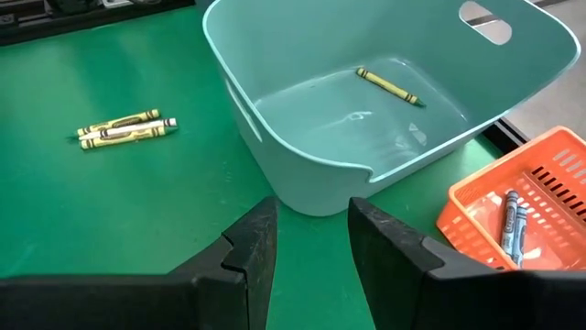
### To get rid of the part of the orange basket at 540,170 with a single half-width crop, which side should I cut away, left or right?
right

### With sorted(objs, key=lambda o: -o.x), would the orange basket at 540,170 appear before or after a detection at the image's centre column?
before

